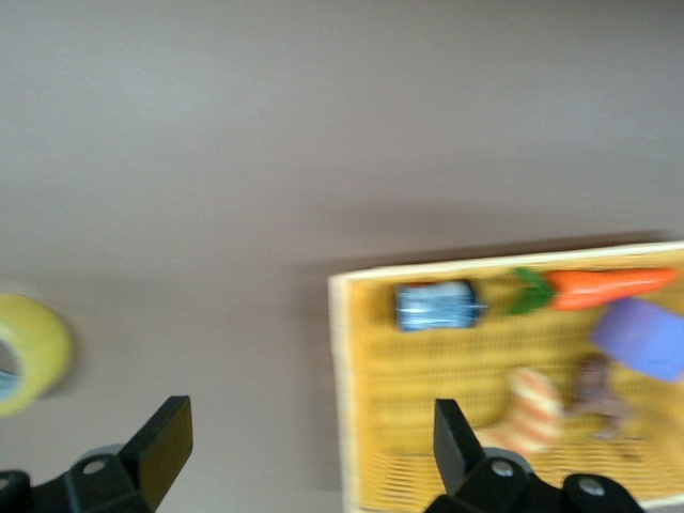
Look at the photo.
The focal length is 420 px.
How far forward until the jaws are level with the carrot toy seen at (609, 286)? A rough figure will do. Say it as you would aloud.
Twenty-four centimetres
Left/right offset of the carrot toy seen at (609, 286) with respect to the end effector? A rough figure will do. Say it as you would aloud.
Twenty-eight centimetres to the right
